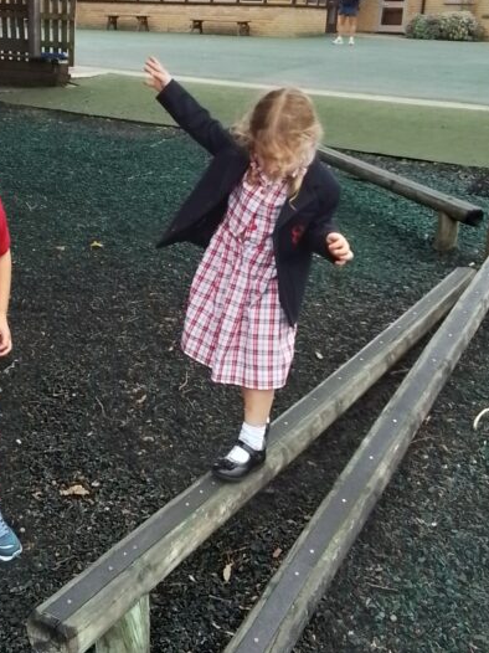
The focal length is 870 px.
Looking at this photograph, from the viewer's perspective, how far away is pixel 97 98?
12596 millimetres

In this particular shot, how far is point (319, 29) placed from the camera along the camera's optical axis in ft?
97.8

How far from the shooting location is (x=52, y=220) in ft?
21.9

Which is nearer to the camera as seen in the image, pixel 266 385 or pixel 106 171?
pixel 266 385

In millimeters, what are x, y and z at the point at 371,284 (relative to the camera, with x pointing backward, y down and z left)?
(-5796, -278, -821)

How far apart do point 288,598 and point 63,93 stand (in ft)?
38.5

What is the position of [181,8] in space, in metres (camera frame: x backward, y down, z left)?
(-29.87, -11.20, 2.18)

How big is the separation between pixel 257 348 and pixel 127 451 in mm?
951

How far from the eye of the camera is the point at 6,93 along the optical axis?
1290 cm

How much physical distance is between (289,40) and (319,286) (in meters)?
22.2

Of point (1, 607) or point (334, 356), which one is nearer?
point (1, 607)

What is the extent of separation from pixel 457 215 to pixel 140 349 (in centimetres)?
268

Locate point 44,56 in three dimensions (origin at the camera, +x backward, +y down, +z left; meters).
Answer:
(-13.83, -4.44, 3.29)

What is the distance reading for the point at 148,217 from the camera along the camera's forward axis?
6878mm

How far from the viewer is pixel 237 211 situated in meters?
2.97

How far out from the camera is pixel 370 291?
5683mm

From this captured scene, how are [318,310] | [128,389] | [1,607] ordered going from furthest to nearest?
[318,310] → [128,389] → [1,607]

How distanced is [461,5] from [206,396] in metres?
29.3

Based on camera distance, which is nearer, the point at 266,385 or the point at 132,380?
the point at 266,385

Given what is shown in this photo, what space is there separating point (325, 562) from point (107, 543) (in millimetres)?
845

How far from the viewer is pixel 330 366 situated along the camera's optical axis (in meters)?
4.60

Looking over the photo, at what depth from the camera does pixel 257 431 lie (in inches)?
118

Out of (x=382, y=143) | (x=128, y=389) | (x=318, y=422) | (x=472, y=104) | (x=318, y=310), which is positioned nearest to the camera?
(x=318, y=422)
